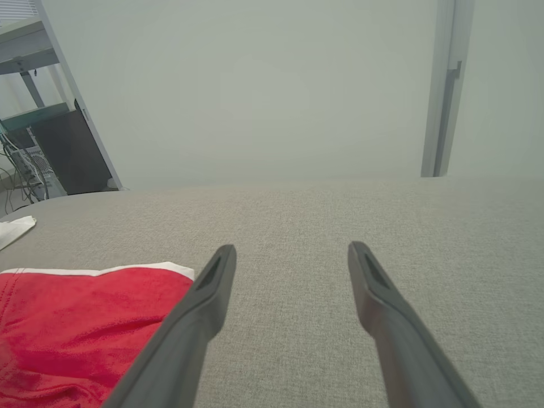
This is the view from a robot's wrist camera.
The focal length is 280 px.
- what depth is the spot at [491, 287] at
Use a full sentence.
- The camera depth at the spot at [491, 287] is 22.0 cm.
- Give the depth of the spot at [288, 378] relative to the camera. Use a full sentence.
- Seen from the camera, the spot at [288, 378] lies at a depth of 18.3 cm.
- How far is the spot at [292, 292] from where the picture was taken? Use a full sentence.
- The depth of the spot at [292, 292] is 24.6 cm.
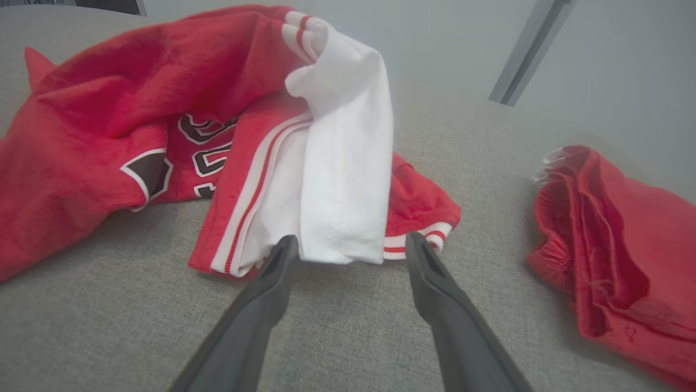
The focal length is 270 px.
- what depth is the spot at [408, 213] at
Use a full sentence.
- The camera depth at the spot at [408, 213] is 15.5 cm.
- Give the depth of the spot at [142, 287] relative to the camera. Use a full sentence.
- Seen from the camera, the spot at [142, 287] lies at a depth of 13.9 cm.
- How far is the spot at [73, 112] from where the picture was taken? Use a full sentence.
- The depth of the spot at [73, 112] is 13.9 cm.
